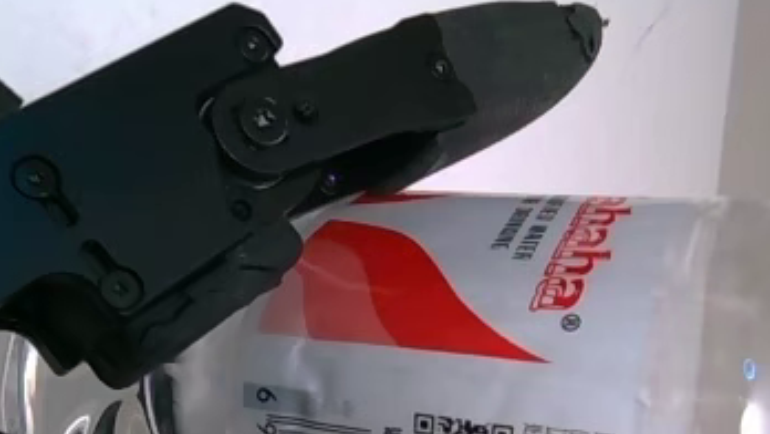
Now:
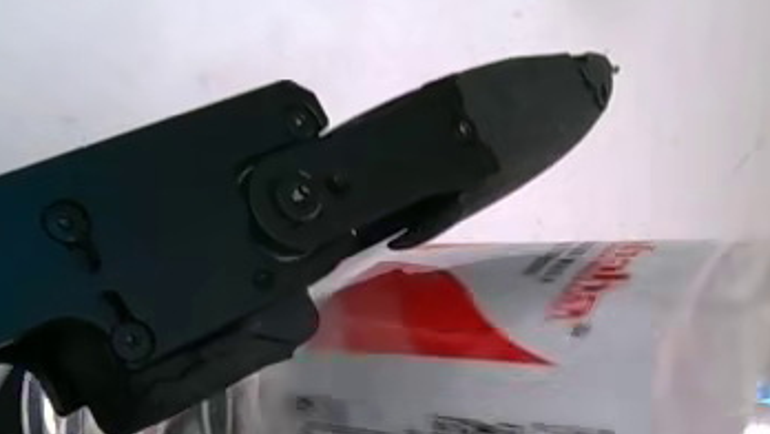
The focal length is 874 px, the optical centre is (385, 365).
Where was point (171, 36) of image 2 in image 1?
out of view
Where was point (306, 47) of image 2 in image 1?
out of view
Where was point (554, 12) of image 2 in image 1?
out of view
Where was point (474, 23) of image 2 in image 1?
out of view
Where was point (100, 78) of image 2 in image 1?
out of view
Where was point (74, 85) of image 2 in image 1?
out of view
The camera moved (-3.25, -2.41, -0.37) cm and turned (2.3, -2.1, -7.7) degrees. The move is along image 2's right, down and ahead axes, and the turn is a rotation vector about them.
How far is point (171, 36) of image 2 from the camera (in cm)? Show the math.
Same point in image 1: out of view, so can't triangulate
Depth by eye ≈ 16.8 cm
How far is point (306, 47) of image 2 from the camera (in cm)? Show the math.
Same point in image 1: out of view, so can't triangulate
Depth by eye ≈ 20.0 cm
